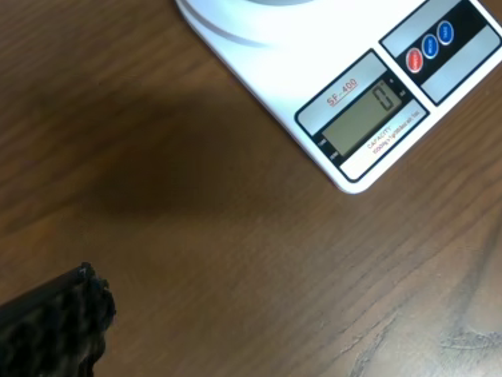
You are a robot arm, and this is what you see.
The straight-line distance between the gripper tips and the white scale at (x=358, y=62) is 19.5 cm.
